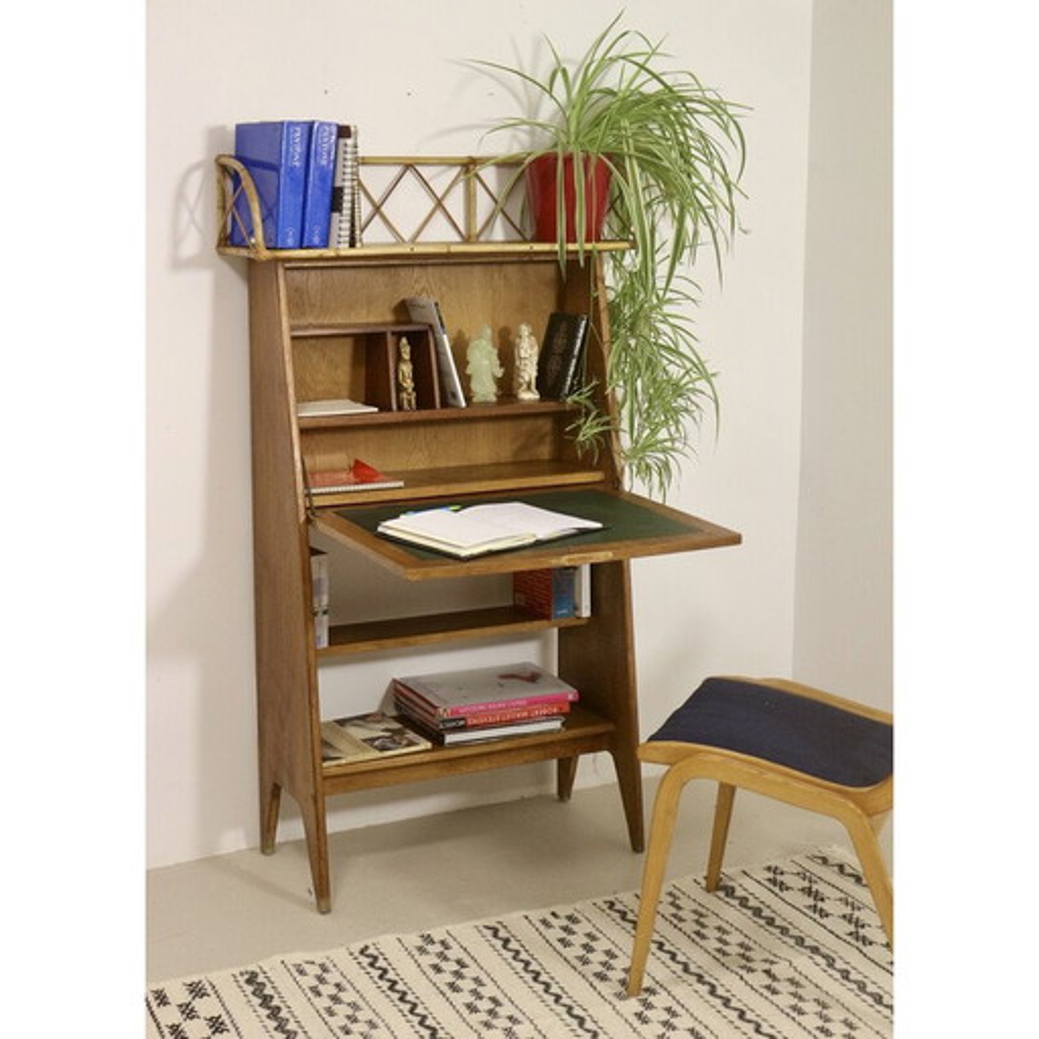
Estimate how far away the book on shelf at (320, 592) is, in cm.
311.5
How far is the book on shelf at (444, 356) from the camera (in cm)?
317.0
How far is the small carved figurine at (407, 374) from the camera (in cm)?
315.8
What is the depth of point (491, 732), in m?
3.271
